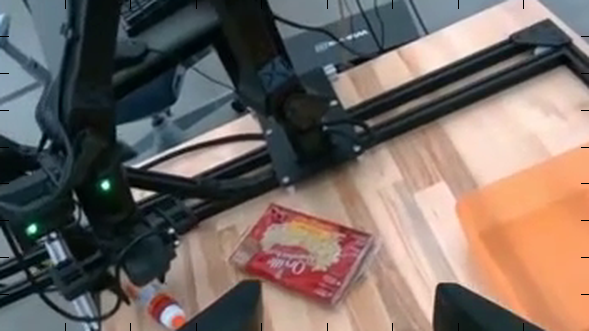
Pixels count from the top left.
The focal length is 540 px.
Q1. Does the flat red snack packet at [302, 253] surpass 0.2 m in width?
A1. No.

